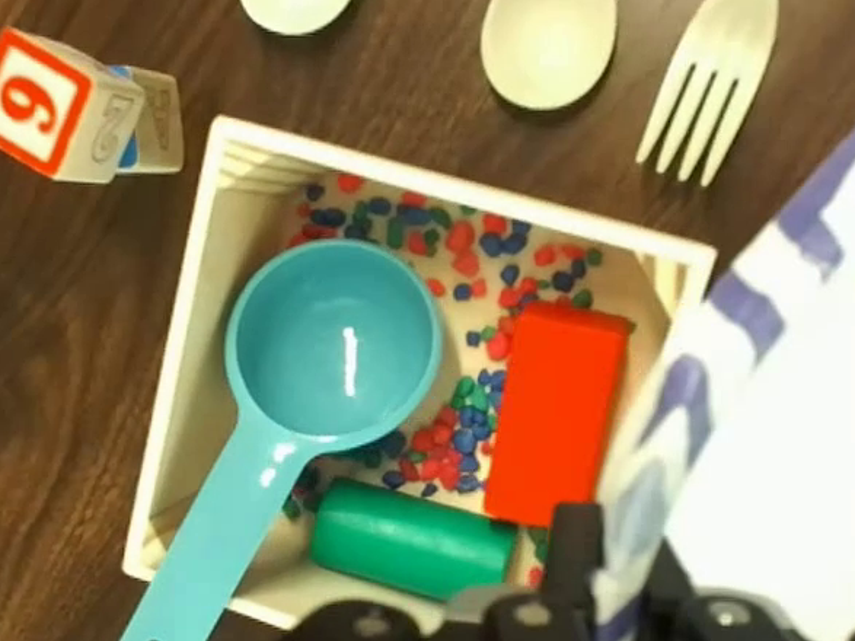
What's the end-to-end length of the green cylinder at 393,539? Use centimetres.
6.1 cm
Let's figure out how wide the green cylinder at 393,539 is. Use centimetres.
2.8 cm
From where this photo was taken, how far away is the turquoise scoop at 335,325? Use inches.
12.5 in
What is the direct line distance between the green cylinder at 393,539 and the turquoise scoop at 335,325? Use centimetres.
6.7 cm
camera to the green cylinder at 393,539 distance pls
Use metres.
0.326 m
